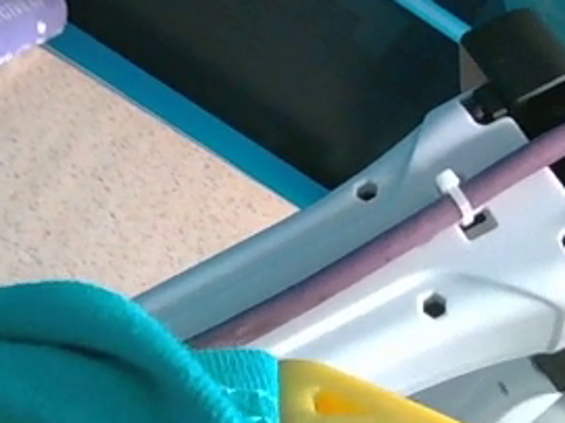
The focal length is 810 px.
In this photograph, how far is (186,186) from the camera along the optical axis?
701mm

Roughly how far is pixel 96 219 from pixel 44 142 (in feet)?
0.262

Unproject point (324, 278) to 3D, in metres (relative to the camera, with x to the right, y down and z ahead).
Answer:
(0.010, 0.016, 0.200)

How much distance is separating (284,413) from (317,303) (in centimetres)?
12.1

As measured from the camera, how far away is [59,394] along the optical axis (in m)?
0.077

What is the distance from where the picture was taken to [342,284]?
0.199 m

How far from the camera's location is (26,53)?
2.282ft

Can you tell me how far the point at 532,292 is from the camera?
198 millimetres

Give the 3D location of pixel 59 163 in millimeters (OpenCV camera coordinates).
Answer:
(-177, -38, 641)

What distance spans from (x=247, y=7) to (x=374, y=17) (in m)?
0.114

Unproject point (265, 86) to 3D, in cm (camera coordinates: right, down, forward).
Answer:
(-1.6, -11.8, 75.6)

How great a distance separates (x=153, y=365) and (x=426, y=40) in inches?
25.48

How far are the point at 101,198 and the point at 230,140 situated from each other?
175 millimetres

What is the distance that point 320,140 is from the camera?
77.9cm

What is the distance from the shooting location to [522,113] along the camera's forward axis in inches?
8.36

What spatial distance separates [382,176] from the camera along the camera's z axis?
0.703ft

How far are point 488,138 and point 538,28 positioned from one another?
38mm

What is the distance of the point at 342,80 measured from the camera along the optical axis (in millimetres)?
731

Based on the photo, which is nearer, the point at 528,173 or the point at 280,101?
the point at 528,173
